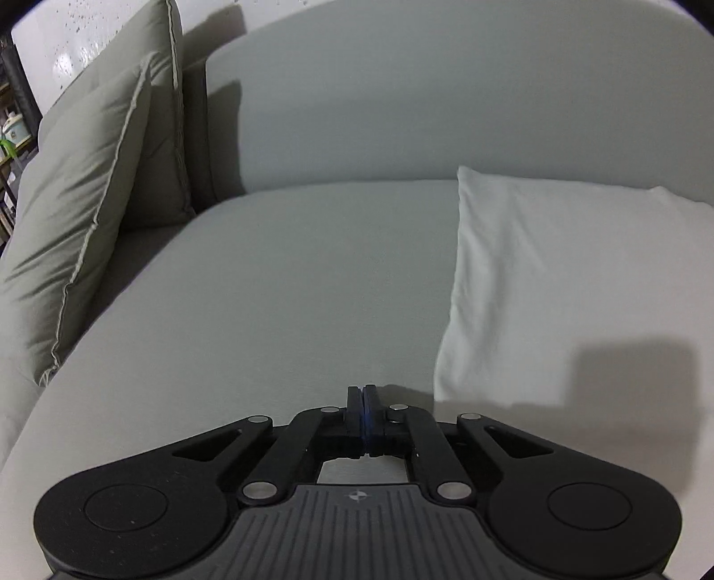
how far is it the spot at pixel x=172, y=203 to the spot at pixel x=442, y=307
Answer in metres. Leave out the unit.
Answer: 0.452
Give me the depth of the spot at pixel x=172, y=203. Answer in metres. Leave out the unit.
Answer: 0.438
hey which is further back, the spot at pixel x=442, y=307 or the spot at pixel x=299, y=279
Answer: spot at pixel x=299, y=279
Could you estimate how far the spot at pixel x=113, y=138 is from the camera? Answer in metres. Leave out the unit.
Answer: 0.275
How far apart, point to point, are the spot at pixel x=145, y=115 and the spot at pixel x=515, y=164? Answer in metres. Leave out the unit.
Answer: 0.445
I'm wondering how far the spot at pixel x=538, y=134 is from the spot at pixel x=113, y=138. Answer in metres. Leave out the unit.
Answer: 0.481
